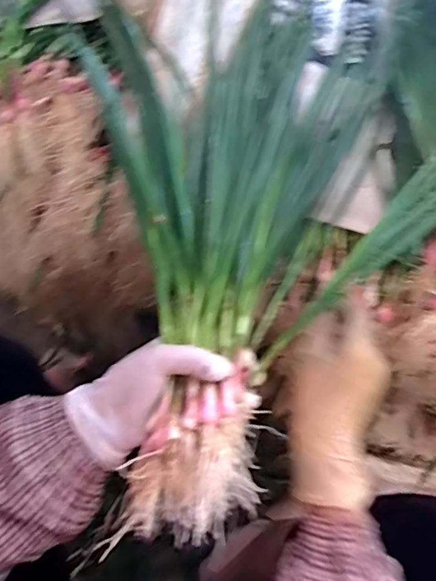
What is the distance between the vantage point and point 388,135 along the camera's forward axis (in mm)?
541

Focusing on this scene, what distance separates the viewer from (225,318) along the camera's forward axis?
405 millimetres

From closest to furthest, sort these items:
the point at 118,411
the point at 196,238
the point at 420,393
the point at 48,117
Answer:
the point at 118,411, the point at 196,238, the point at 48,117, the point at 420,393

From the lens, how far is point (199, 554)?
0.805 meters

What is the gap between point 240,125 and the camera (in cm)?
46.5

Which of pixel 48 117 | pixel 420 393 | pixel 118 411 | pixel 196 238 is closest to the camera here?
pixel 118 411

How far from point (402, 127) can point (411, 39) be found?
0.120 meters

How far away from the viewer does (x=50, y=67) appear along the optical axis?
467mm

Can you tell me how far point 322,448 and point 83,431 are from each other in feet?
0.633

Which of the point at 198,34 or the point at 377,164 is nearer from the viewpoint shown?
the point at 198,34

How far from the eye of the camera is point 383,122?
1.765ft

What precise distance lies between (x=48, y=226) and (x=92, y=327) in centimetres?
22.8

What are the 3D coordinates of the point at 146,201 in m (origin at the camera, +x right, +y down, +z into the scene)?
(-0.070, -0.088, 0.426)

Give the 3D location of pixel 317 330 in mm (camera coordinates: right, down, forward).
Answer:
(89, 33, 420)

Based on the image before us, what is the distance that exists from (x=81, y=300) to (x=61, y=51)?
31.5 cm

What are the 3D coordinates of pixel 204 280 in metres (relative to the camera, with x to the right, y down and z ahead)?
(-0.012, -0.011, 0.410)

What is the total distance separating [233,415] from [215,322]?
75mm

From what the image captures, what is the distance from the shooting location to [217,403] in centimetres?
37.6

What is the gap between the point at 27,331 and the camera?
2.963ft

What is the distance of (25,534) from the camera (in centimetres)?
36.7

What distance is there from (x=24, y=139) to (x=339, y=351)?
37.6 centimetres

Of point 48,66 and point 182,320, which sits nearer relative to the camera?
point 182,320
